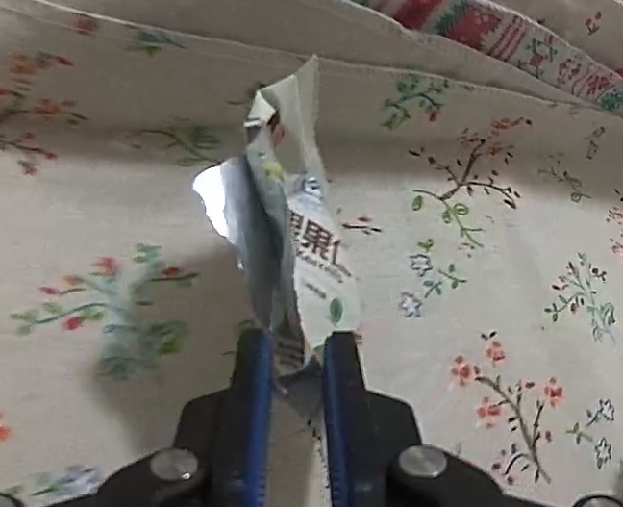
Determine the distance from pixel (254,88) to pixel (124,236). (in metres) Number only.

0.065

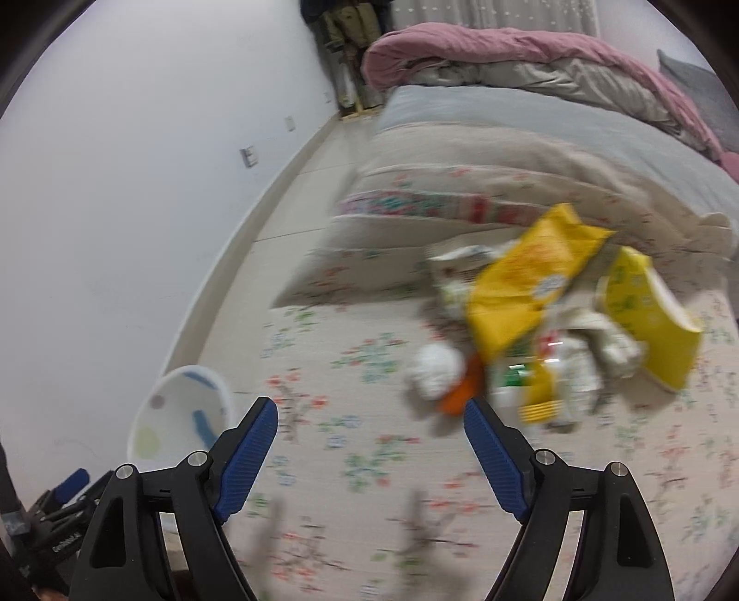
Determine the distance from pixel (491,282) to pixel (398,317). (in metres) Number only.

0.090

